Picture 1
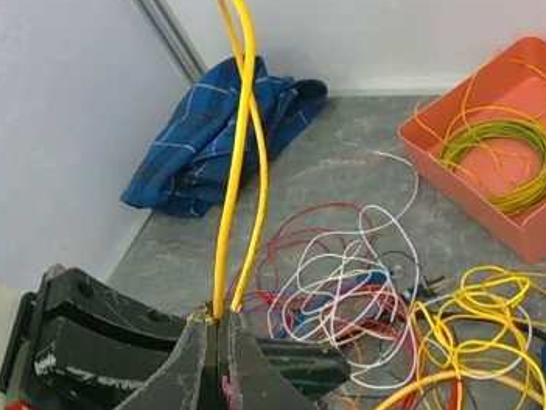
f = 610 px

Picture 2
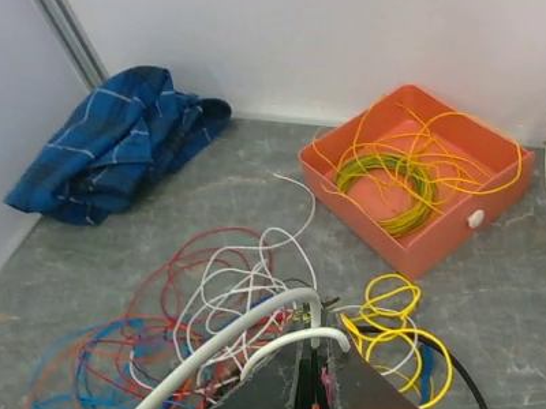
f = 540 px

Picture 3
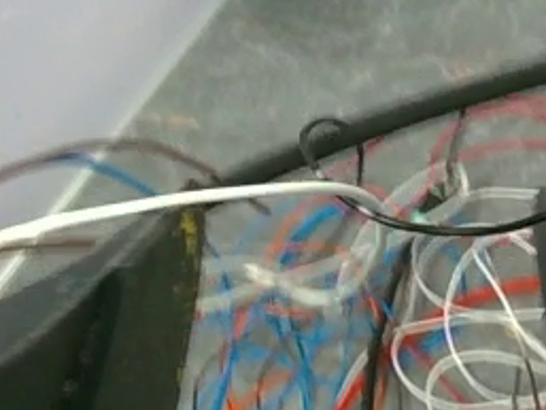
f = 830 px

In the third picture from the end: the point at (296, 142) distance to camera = 84 cm
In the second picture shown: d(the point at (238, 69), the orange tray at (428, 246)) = 40 cm
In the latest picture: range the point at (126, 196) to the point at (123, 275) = 56 cm
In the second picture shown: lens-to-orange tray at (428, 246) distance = 53 cm
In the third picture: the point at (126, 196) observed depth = 66 cm
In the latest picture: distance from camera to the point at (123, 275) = 11 cm
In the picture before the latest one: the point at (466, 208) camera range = 53 cm
